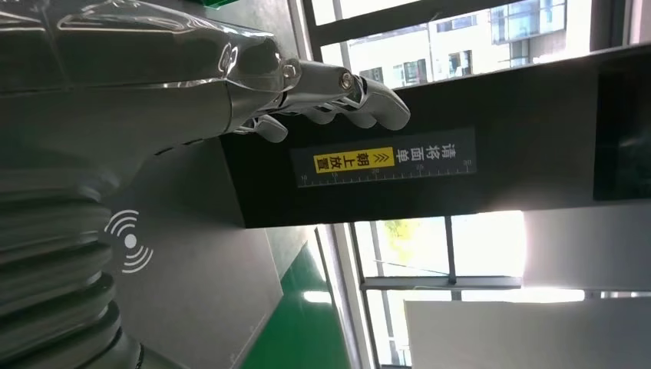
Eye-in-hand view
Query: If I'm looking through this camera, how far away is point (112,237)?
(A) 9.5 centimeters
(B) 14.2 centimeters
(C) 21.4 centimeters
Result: C
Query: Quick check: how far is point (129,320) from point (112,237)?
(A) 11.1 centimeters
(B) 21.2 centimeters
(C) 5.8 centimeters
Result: C
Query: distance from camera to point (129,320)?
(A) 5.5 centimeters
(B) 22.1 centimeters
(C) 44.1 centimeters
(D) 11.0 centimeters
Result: B
